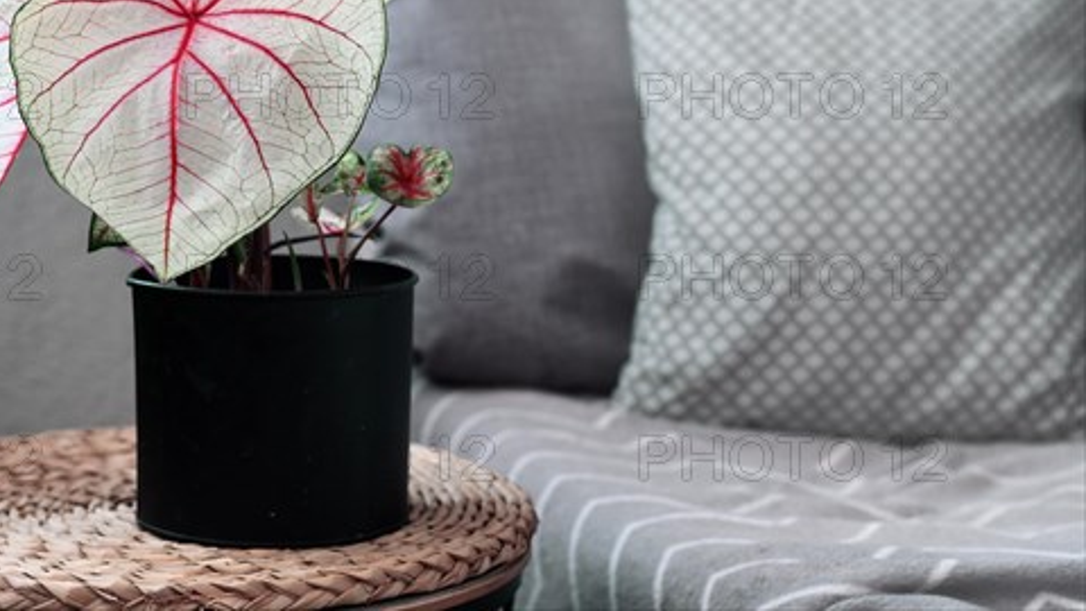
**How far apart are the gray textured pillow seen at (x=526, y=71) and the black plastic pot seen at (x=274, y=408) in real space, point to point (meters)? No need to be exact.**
0.62 m

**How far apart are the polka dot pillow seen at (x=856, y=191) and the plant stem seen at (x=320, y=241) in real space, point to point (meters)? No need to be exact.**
0.54 m

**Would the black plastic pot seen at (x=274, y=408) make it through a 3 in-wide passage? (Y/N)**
N

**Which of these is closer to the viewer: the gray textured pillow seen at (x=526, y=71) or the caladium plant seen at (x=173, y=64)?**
the caladium plant

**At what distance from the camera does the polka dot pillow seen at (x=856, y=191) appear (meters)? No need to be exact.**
1.81 m

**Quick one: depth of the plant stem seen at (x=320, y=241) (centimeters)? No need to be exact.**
141 cm

